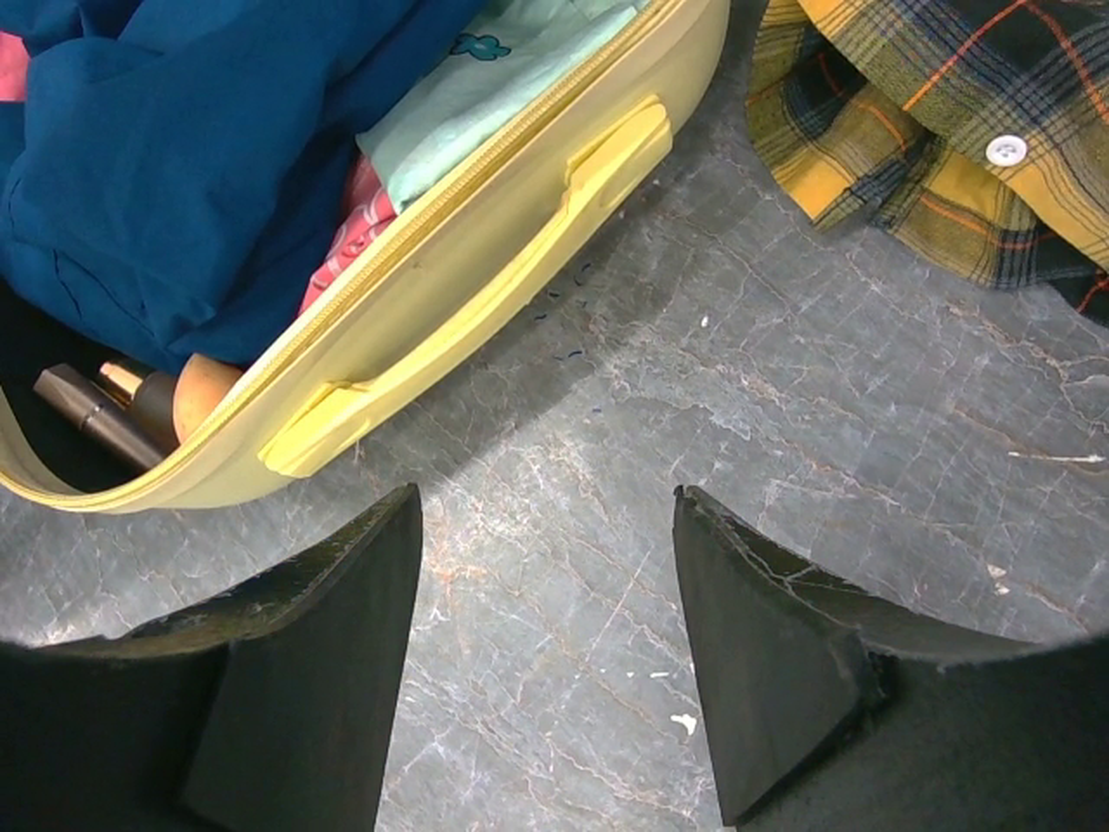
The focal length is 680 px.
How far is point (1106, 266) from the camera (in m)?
0.248
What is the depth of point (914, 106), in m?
0.247
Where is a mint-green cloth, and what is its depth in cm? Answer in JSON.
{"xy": [522, 44], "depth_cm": 30.2}
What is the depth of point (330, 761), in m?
0.087
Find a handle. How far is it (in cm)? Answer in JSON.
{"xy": [349, 408], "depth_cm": 27.5}
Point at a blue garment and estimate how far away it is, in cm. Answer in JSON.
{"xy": [175, 177], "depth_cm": 22.6}
